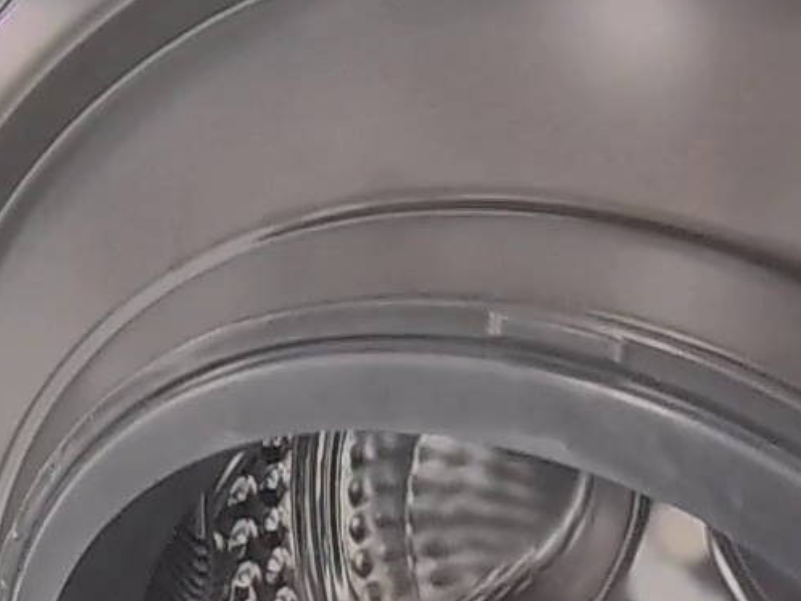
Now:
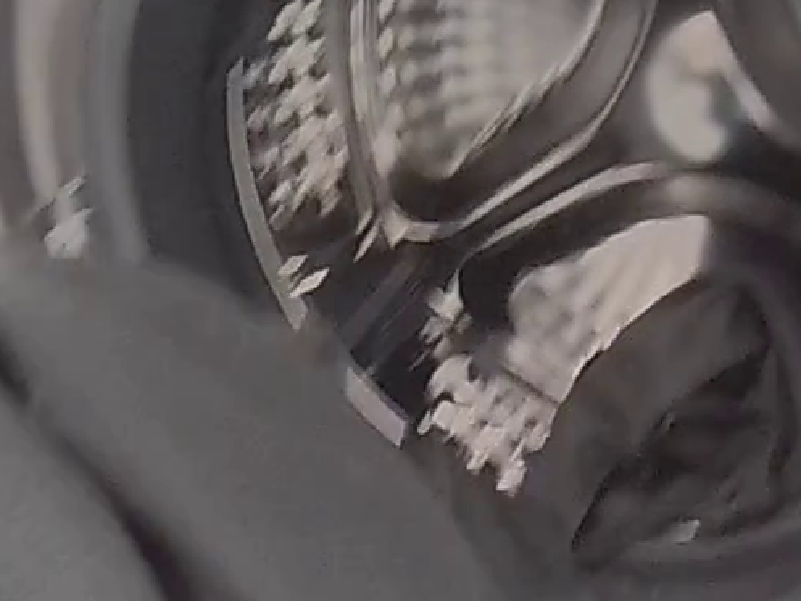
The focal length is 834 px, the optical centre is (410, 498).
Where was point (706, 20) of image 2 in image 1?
[694, 524]
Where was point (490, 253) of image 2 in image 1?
out of view
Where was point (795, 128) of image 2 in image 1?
out of view
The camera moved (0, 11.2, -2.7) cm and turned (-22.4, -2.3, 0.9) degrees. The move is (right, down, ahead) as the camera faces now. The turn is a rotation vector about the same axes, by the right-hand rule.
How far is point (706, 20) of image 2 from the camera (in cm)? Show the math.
In image 1: (694, 524)
Lens distortion: too large to triangulate
Depth by eye ≈ 39.2 cm
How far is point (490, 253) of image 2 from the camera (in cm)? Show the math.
In image 1: out of view, so can't triangulate
Depth by eye ≈ 57.3 cm
